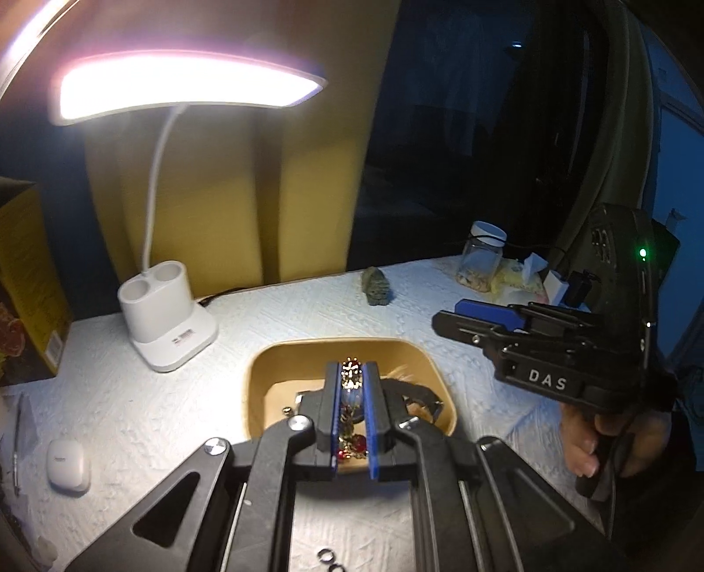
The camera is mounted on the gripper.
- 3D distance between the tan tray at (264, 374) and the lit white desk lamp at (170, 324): 14.3 cm.
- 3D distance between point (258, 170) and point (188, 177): 9.2 cm.
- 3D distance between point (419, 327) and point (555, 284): 28.5 cm.
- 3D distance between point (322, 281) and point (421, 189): 45.3 cm.
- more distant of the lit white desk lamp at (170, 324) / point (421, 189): Point (421, 189).
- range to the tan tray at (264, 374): 23.4 cm.
